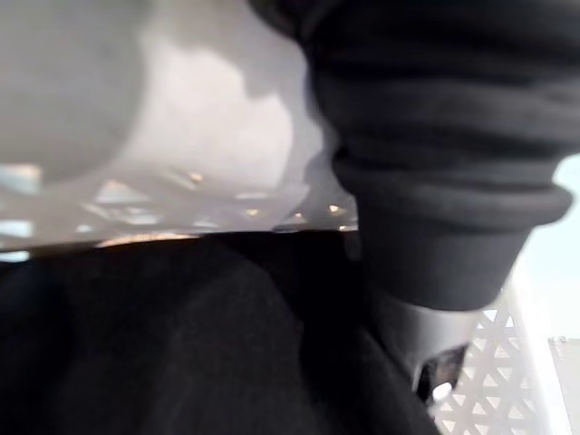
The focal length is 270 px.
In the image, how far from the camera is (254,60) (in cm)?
8.7

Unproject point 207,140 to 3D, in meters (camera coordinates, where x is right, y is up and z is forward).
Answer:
(-0.032, 0.031, 0.100)

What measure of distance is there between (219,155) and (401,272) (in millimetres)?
77

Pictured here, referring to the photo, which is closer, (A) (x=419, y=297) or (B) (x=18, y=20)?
(B) (x=18, y=20)

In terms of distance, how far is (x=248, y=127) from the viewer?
10.0 centimetres

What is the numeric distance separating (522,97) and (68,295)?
13.4 centimetres

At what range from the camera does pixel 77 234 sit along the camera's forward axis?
72 mm

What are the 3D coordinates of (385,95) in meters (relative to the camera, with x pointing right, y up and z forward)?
(0.027, 0.040, 0.083)

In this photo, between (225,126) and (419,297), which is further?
(225,126)

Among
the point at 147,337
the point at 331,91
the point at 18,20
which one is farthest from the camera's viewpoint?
the point at 331,91

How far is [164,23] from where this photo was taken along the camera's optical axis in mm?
76

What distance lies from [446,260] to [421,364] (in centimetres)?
2.9

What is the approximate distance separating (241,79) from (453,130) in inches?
2.64

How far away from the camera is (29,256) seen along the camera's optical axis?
7.5 centimetres

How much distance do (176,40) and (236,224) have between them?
0.057 m

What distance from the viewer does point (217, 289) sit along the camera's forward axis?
0.280 feet

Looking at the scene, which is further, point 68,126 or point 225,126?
point 225,126

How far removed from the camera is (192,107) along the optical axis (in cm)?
9.1

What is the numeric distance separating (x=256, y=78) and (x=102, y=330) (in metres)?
0.085

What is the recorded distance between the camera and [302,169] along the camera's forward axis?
0.064 m

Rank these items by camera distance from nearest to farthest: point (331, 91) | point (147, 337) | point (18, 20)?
1. point (18, 20)
2. point (147, 337)
3. point (331, 91)

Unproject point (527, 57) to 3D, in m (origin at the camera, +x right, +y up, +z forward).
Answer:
(0.062, 0.046, 0.073)

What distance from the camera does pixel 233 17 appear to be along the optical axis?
0.081 meters
